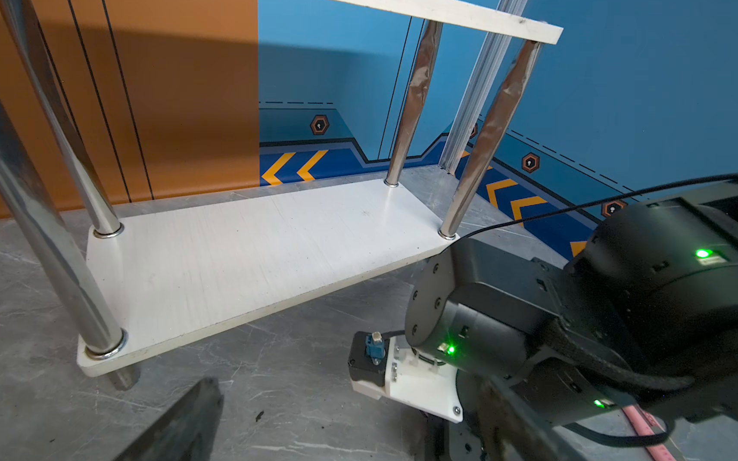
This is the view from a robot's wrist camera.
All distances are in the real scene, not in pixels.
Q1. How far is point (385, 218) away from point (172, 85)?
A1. about 403 mm

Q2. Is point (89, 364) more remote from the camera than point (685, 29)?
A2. no

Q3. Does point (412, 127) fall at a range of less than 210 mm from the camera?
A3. no

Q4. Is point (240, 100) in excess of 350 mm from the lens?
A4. yes

